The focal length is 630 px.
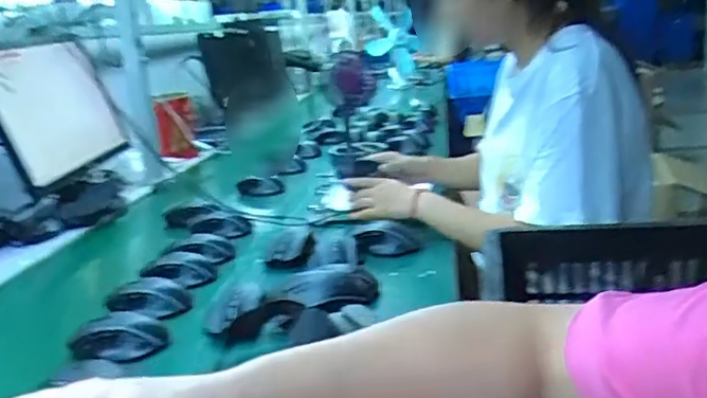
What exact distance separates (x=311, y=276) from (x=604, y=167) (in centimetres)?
42.5

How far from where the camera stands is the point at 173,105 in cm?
171.9

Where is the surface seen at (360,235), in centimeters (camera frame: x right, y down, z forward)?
(1.0, 5.3, 91.5)

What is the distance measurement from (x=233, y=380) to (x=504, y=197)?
707 millimetres

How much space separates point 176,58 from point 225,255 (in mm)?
1517

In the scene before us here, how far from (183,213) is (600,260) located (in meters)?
0.767

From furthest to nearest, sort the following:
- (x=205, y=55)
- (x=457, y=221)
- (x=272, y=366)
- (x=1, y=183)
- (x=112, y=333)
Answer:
1. (x=205, y=55)
2. (x=1, y=183)
3. (x=457, y=221)
4. (x=112, y=333)
5. (x=272, y=366)

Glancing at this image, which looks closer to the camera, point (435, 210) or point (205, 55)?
point (435, 210)

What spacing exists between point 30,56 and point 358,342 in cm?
116.9

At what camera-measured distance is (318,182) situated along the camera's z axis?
1327mm

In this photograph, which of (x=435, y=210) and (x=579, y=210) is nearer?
(x=579, y=210)

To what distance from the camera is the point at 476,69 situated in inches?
108.68

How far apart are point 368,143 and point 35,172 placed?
80.2cm

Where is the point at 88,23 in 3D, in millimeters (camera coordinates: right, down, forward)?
(-700, -462, 1665)

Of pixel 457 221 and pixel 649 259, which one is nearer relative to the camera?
pixel 649 259

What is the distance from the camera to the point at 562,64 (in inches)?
33.76

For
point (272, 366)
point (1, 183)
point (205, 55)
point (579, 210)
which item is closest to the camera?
point (272, 366)

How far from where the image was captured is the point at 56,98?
4.465 feet

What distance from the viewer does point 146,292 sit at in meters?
0.808

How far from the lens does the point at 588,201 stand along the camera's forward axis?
2.776 ft

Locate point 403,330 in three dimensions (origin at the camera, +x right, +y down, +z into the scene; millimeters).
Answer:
(31, 80, 383)

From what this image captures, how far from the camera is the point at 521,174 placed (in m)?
0.922

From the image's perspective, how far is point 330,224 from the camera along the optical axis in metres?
1.075
